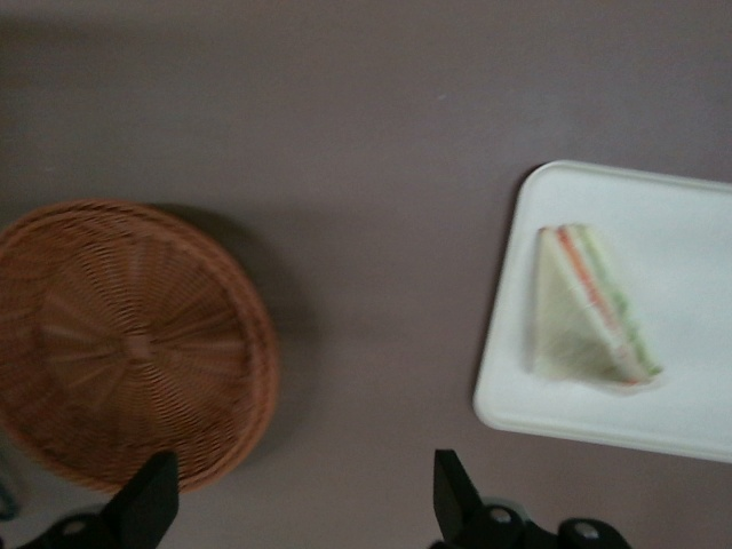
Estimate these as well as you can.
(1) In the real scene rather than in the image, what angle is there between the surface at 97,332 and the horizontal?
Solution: approx. 2 deg
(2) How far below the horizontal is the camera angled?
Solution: approx. 76 deg
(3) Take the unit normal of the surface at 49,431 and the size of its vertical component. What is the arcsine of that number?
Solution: approx. 37 deg
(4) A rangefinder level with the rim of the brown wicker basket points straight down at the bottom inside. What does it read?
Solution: approx. 4.3 centimeters
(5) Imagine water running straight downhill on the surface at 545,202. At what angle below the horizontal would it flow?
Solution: approx. 1 deg
